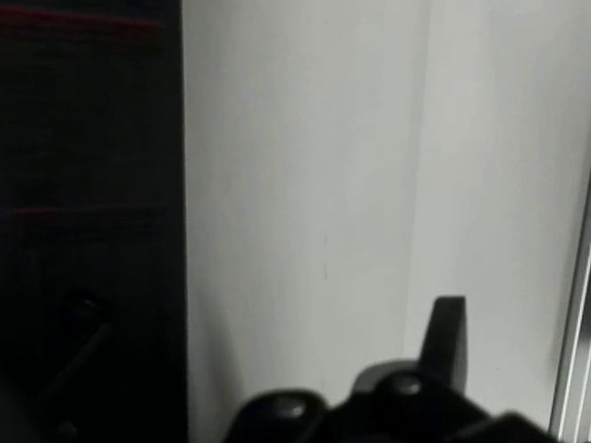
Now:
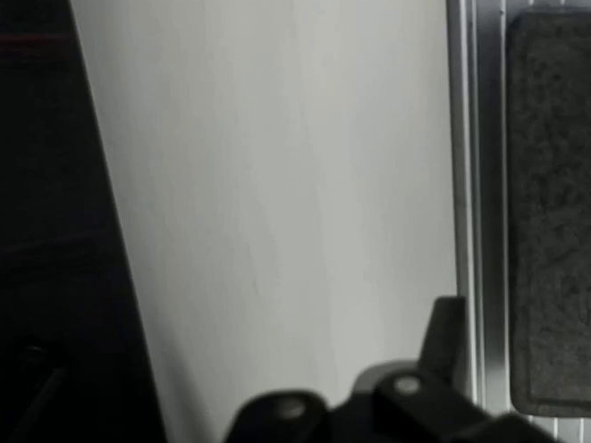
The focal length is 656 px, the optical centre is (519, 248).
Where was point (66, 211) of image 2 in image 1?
[138, 180]
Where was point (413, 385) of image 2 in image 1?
on the gripper
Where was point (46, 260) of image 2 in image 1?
[112, 222]
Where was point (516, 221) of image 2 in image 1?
out of view
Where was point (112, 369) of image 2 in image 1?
[150, 332]
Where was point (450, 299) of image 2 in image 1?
on the gripper
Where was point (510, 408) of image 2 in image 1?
out of view
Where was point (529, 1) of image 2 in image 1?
out of view
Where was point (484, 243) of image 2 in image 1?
out of view
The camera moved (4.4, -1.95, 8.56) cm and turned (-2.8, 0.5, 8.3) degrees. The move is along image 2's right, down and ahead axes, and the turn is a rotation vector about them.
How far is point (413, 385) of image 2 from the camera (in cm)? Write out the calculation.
In image 1: it moves with the camera, so can't triangulate
Depth by eye ≈ 11.5 cm
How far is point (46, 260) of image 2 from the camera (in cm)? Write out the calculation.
In image 1: (112, 222)
Lens distortion: small
Corrected for the turn = (112, 222) rotated by (2.8, -0.5, -8.3) degrees = (102, 250)
Parallax in x = 102 - 46 = 56 px
Pixels from centre = 102 - 519 = -417 px
Depth = (focal length * move right - pixels from centre * move ahead) / parallax = (656 * 4.4 - (-417) * 8.56) / 56 = (2886.4 - (-3569.52)) / 56 = 6455.92 / 56 = 115.3 cm
